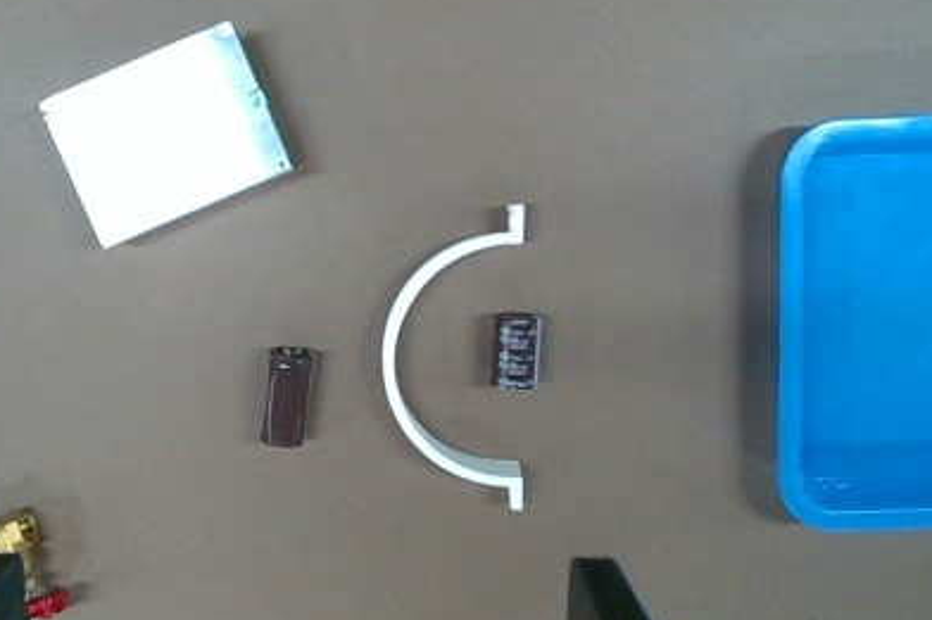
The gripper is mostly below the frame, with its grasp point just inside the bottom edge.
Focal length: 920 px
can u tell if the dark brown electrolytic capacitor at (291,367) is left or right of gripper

Left

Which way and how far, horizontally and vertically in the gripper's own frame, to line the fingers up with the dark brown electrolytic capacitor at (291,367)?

Left 3.2 cm, down 4.6 cm

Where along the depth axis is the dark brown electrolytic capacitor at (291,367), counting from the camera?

59.9 cm

